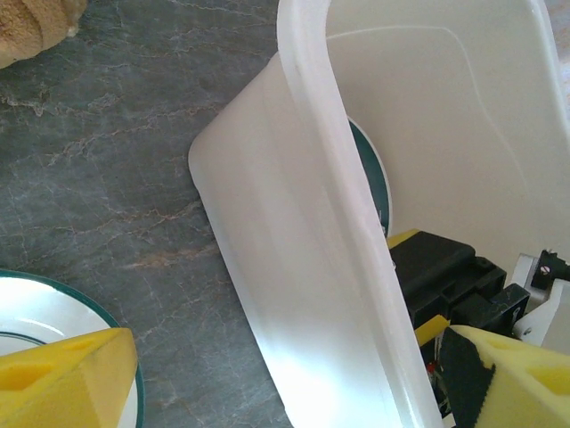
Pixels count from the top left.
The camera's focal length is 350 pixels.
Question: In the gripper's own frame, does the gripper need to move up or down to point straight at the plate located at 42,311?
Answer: down

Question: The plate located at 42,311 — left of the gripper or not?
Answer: yes

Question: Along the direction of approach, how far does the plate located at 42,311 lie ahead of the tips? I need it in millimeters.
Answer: 87 millimeters

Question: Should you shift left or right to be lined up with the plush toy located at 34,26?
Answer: left

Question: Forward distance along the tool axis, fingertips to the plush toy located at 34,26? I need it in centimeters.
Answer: 12.1 centimeters

